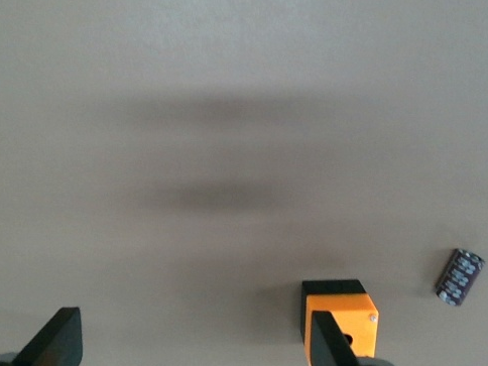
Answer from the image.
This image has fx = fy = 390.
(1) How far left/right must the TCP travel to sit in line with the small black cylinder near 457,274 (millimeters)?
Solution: The left-right offset of the small black cylinder near 457,274 with respect to the end effector is 283 mm to the right.
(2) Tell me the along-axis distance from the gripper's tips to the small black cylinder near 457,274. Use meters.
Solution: Measured along the approach axis, the fingertips are short of the small black cylinder near 457,274 by 0.275 m.
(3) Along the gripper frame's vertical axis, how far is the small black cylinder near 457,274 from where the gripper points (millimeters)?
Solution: The up/down move of the end effector in its own frame that lines it up with the small black cylinder near 457,274 is 85 mm down.
